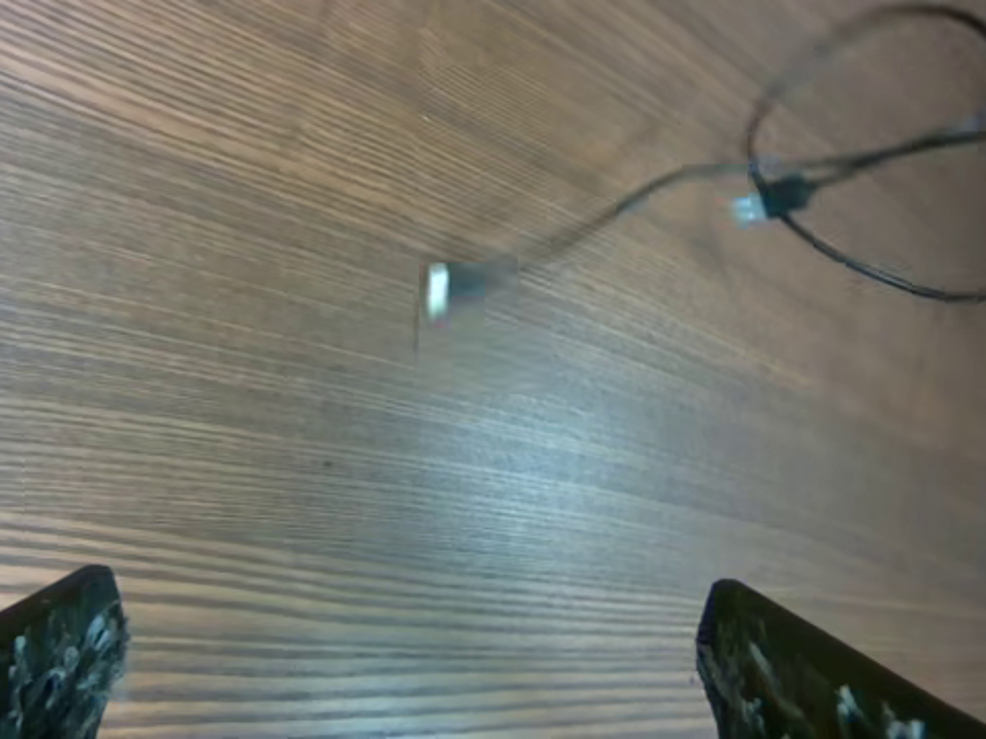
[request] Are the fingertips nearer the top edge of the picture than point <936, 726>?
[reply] Yes.
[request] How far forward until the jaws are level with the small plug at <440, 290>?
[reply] Looks like 18.3 centimeters.
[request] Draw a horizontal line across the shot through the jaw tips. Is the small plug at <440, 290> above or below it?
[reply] In the shot, the small plug at <440, 290> is above the jaw tips.
